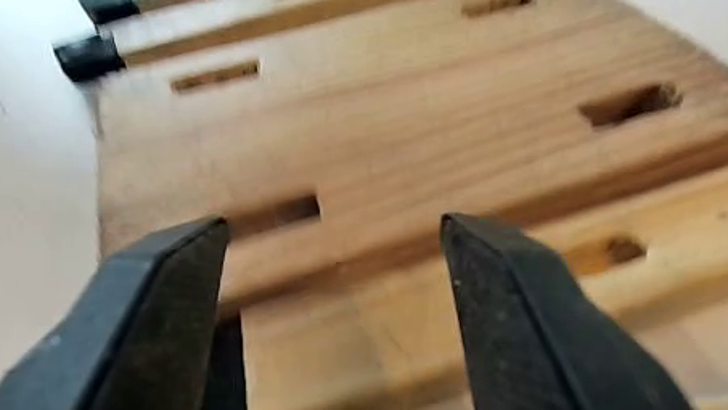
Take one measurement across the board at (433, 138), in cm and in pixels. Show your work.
True size ~ 22.4 cm
Endpoints: (102, 242), (704, 54)
Size in the image = sqrt((704 - 102)**2 + (242 - 54)**2) = 631 px
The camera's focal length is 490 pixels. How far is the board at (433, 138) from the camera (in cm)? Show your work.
Depth = focal length * true size / size in the image = 490 * 22.4 / 631 = 17.4 cm
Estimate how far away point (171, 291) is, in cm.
7.2
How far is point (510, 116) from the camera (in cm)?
17.3
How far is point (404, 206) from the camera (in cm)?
14.9
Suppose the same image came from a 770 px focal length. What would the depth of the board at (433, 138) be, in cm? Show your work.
Depth = focal length * true size / size in the image = 770 * 22.4 / 631 = 27.3 cm
